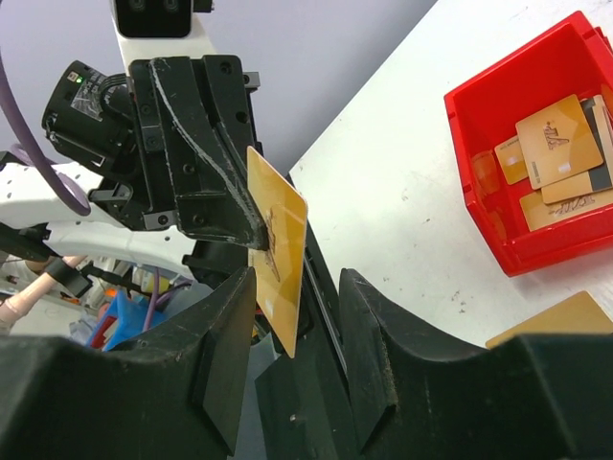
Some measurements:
In camera coordinates, the card @ (556, 139) has a depth of 13.1in.
The gap between the jaw tips and the red plastic bin @ (567, 61) is about 12.8in.
The card @ (556, 139) lies to the gripper's right.
